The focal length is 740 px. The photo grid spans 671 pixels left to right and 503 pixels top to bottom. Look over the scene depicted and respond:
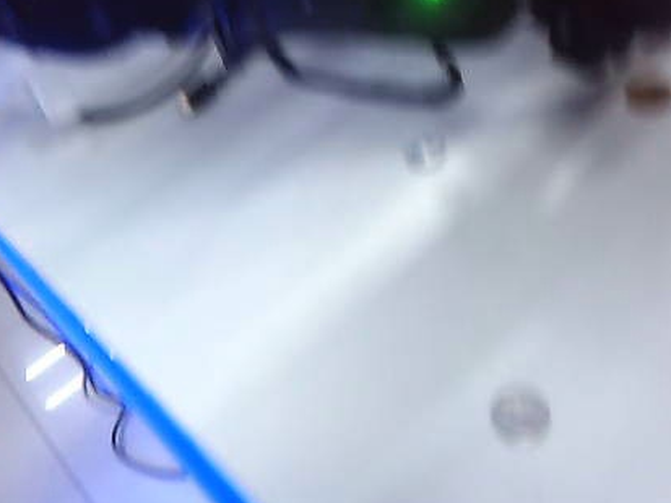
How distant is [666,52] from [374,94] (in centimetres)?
13.4

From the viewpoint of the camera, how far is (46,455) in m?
1.277

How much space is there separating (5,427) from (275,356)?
1.238 m

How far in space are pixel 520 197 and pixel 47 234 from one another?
230 millimetres

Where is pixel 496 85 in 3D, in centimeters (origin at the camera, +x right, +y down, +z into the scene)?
(7.7, -7.9, 36.4)

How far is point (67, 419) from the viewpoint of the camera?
132.1cm

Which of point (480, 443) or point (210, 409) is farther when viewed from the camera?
point (210, 409)

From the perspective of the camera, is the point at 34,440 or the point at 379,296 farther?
the point at 34,440

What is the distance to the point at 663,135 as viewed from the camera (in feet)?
1.042

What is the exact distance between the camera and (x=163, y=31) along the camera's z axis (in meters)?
0.232

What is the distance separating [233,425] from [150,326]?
0.222ft

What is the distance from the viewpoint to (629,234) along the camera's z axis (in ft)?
0.947

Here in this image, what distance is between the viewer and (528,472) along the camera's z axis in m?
0.235

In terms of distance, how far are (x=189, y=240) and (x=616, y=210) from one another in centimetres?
18.4

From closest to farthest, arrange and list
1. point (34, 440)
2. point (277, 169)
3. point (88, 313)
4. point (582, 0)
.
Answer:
1. point (582, 0)
2. point (88, 313)
3. point (277, 169)
4. point (34, 440)

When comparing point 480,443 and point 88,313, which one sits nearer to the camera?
point 480,443

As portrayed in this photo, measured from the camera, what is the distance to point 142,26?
0.229 meters

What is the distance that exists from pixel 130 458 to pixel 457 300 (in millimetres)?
1080

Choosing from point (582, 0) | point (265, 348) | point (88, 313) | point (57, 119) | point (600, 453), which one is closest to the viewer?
point (600, 453)

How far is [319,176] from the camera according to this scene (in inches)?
13.82

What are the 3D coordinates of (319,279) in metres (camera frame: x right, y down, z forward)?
(-0.007, 0.012, 0.309)

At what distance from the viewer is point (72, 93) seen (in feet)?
1.347

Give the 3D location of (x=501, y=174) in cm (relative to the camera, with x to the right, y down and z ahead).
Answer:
(7.1, -3.3, 32.5)
